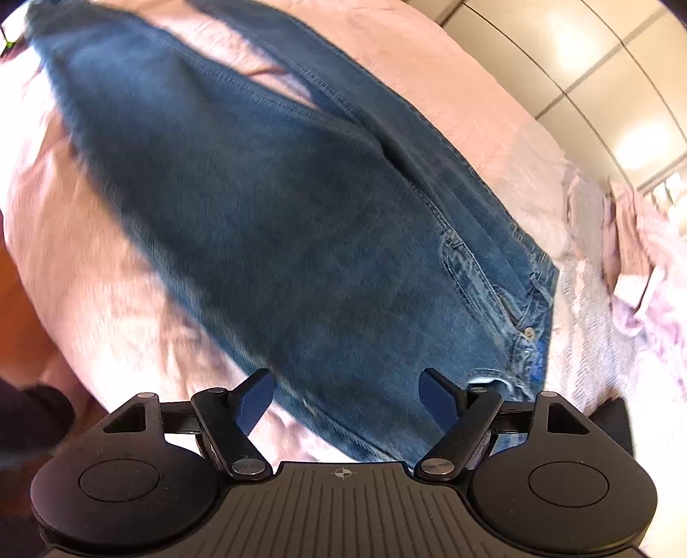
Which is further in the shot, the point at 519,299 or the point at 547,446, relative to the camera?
the point at 519,299

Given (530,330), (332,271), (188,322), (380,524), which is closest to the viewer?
(380,524)

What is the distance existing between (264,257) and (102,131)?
0.181 meters

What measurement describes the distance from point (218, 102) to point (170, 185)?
4.97 inches

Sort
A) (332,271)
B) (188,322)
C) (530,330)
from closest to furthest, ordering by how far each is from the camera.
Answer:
(188,322)
(332,271)
(530,330)

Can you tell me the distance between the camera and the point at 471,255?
1.079 ft

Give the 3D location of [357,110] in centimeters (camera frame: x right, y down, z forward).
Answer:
(1.1, -23.0, 34.1)

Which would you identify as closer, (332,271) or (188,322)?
(188,322)

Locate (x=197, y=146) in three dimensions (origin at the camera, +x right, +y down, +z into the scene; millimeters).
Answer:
(-124, -125, 219)

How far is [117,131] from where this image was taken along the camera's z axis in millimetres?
182

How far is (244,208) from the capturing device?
0.222m

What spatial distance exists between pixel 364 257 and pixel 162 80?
10.87 inches

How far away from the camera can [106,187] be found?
0.543 feet

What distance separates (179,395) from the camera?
15.8 centimetres

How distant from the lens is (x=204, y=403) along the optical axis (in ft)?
0.278

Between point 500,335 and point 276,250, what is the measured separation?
25.5 centimetres

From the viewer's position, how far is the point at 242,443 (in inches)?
2.76

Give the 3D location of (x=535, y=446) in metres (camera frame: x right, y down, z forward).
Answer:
(0.046, 0.036, 0.064)

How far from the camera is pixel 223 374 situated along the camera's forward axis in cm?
17.5

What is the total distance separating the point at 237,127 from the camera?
0.825 ft

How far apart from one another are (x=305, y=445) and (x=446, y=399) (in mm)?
117

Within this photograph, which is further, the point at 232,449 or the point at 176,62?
the point at 176,62

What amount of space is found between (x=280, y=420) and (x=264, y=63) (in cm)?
43.0
